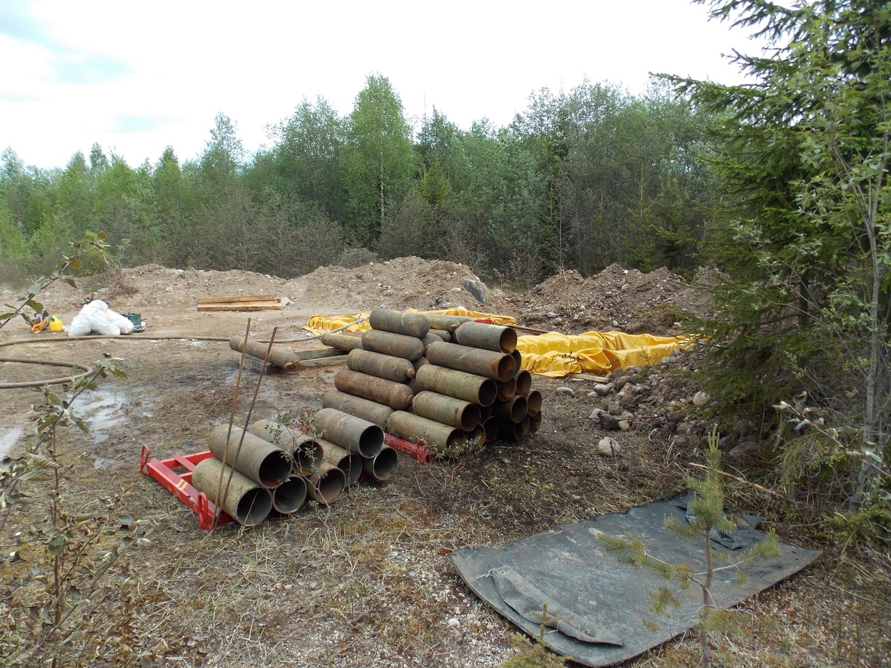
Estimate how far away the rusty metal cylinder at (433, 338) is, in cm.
598.8
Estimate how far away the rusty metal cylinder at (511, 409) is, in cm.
549.2
